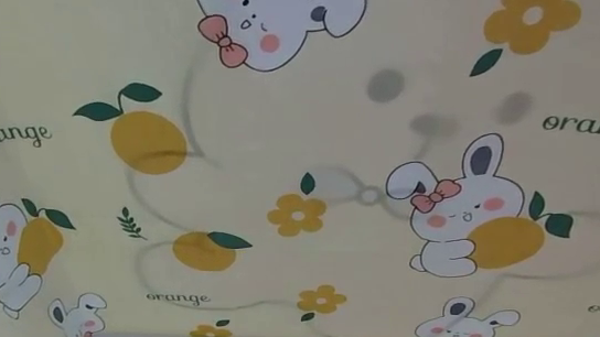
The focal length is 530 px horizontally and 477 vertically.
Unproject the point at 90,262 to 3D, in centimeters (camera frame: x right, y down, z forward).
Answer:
(-31.5, 15.4, 75.7)

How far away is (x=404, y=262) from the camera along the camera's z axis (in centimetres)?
68.3

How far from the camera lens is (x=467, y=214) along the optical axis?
2.059 feet

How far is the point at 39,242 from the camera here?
26.66 inches

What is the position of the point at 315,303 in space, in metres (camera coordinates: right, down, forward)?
(0.024, 0.220, 0.757)

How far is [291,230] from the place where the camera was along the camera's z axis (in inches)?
25.55

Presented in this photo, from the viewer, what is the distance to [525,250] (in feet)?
2.172

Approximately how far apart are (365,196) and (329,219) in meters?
0.055

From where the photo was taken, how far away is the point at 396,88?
0.543 metres

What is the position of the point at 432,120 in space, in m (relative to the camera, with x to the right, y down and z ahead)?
(0.132, -0.051, 0.563)

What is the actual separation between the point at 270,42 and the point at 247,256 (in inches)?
12.47

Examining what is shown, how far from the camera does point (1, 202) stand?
1.963 ft

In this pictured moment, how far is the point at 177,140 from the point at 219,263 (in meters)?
0.219

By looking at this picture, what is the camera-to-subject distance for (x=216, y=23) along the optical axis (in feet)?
1.592

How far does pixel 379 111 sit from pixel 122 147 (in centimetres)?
28.1

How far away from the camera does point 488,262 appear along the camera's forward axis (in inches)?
26.57
